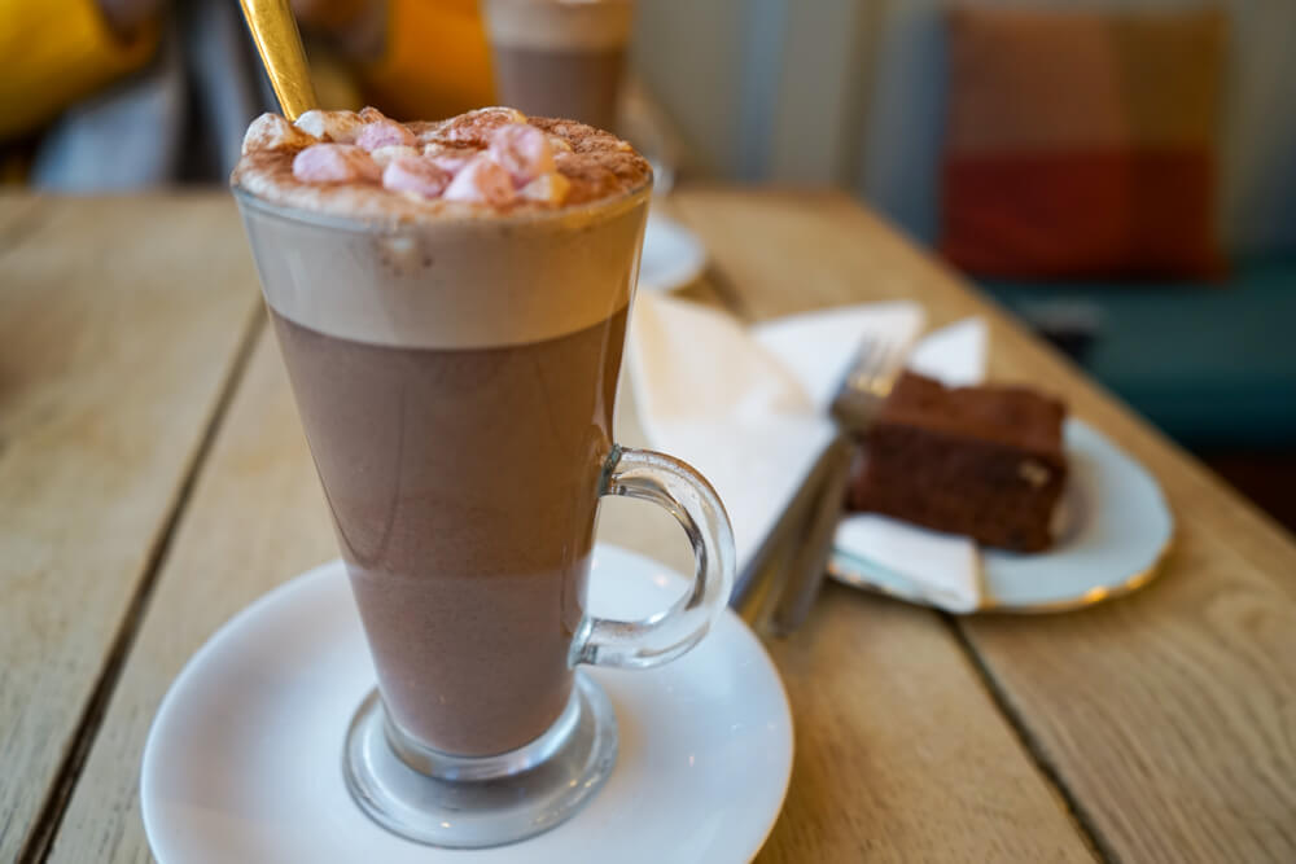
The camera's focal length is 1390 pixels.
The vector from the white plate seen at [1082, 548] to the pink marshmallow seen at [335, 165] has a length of 26.4 cm.
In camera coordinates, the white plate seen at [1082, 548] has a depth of 43.4 cm.
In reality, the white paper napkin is 15.0 cm wide.
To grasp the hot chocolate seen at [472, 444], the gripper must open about 8.8 cm.
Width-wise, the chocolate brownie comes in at 6.4 cm.
